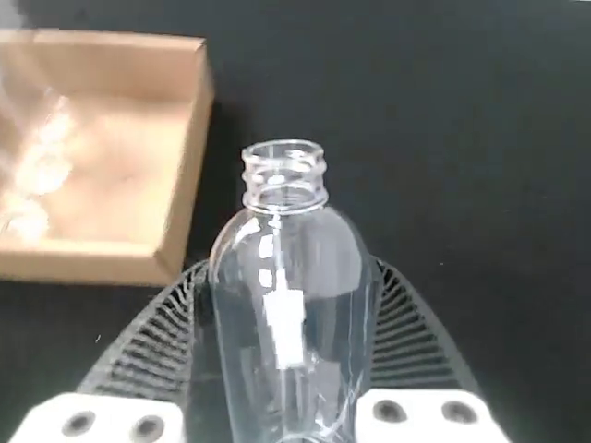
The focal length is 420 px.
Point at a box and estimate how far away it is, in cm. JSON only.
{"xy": [134, 91], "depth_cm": 31.5}
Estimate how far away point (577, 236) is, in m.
0.261
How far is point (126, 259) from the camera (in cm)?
21.8
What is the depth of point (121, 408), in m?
0.087
